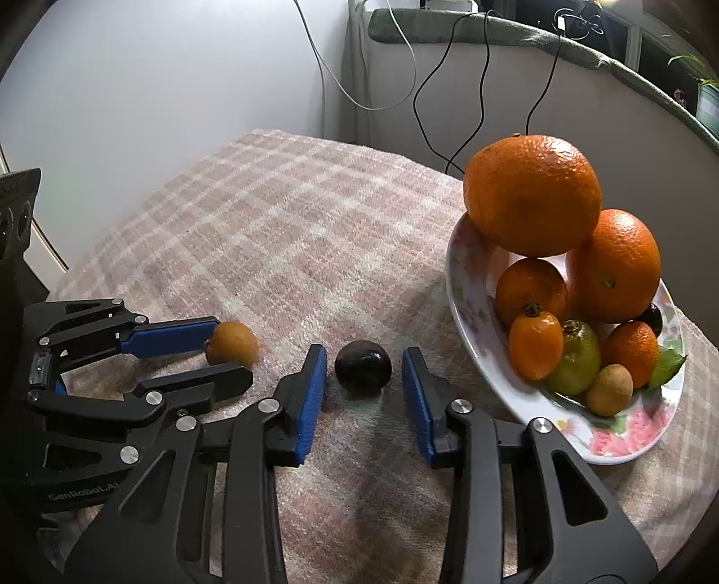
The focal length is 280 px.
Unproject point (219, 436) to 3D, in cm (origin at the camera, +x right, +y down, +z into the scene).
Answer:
(-4.2, 4.5, 6.5)

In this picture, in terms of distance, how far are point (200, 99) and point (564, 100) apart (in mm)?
543

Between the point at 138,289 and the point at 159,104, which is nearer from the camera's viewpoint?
the point at 138,289

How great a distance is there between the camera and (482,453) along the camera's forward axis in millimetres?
58

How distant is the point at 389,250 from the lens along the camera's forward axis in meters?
0.179

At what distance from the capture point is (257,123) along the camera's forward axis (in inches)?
14.80

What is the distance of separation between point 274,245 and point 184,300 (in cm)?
7.4

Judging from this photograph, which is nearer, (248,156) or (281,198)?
(281,198)

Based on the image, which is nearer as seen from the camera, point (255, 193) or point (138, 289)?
point (138, 289)

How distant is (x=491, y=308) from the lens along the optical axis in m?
0.124

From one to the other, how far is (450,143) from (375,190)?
1.083ft

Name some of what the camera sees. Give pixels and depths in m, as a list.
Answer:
- big orange (532, 193): 0.093 m
- flowered plate (458, 286): 0.118 m

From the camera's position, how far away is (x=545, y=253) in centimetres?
10.7

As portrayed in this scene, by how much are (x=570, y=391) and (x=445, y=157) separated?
1.591 ft

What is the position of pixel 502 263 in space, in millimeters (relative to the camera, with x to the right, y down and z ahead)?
(82, -11, 146)

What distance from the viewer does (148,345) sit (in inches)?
4.30

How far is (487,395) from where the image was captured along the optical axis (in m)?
0.116

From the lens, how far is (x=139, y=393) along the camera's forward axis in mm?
76
